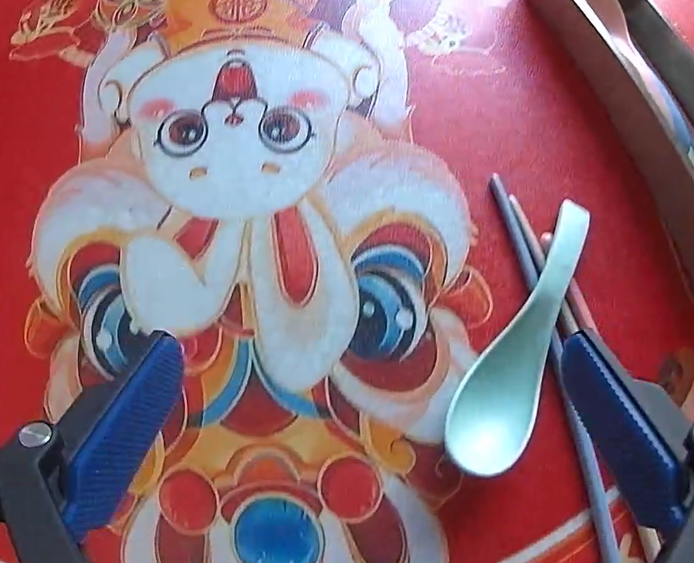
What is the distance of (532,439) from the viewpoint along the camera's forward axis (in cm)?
19.4

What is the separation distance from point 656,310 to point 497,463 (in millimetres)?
132

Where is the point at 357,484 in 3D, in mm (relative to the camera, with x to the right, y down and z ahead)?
(3, 84, 182)

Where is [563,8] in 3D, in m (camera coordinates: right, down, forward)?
(0.151, -0.185, 0.265)

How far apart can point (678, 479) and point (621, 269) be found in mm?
192

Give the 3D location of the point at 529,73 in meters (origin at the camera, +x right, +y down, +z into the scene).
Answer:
(0.118, -0.132, 0.270)

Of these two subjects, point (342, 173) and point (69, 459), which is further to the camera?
point (342, 173)

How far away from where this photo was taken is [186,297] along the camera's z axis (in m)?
0.20

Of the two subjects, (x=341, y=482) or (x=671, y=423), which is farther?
(x=341, y=482)

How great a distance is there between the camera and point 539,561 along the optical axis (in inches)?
6.88

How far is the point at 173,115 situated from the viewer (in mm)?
230

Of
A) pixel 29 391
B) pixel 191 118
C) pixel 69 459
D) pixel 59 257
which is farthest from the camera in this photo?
pixel 191 118

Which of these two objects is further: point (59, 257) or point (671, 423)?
point (59, 257)

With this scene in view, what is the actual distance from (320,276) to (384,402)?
0.06 m

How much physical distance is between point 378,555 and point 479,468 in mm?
56

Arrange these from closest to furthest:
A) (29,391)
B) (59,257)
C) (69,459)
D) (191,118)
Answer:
(69,459) < (29,391) < (59,257) < (191,118)

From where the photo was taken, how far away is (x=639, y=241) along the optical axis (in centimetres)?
23.6

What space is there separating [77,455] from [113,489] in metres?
0.01

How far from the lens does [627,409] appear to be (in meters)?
0.08

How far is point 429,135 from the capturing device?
0.797 feet

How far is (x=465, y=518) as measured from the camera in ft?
0.59

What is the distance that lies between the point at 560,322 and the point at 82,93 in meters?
0.29

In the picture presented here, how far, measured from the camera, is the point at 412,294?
0.21 metres
